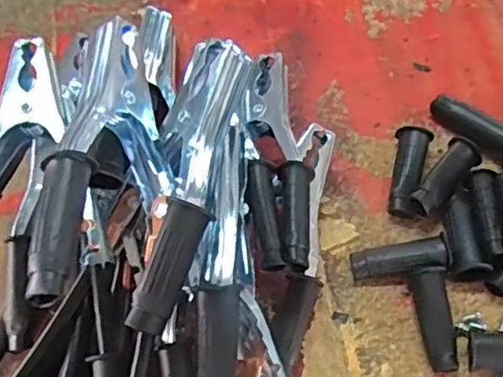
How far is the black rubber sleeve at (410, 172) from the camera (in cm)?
39.0
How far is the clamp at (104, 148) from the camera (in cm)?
27.0
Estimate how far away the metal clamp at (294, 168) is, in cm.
34.4
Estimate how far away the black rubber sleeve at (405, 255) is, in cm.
36.4
